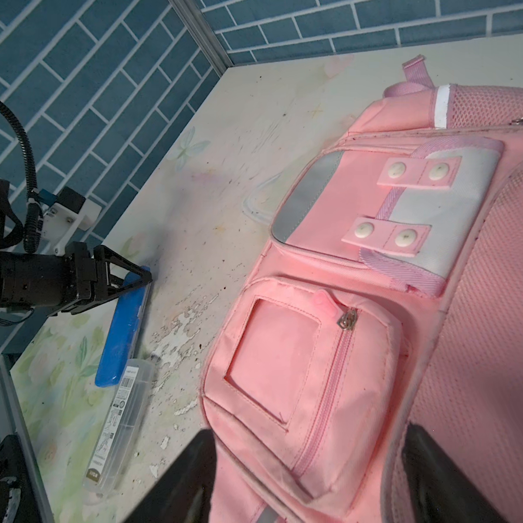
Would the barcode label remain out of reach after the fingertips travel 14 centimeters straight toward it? yes
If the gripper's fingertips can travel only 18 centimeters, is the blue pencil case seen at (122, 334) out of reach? yes
